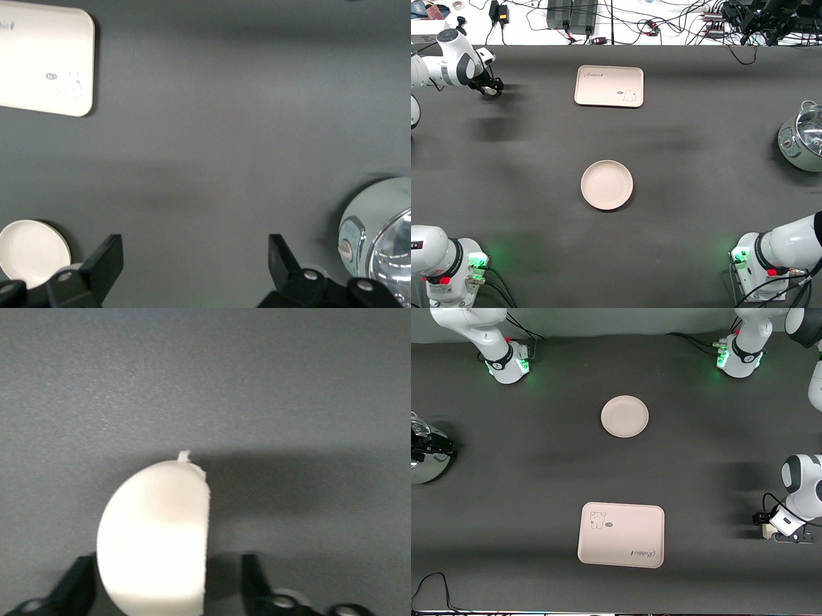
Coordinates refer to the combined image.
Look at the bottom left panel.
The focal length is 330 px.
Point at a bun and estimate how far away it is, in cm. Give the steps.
Location: (155, 544)
Endpoints: (97, 535), (207, 541)
Apparent span = √((207 − 97)² + (541 − 535)²) = 110 px
Physical span ≈ 3.9 cm
Distance from the camera = focal length × physical span / apparent span = 330 × 3.9 / 110 = 11.7 cm
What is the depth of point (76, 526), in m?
0.155
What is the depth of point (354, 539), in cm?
15.5
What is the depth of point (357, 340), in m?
0.150
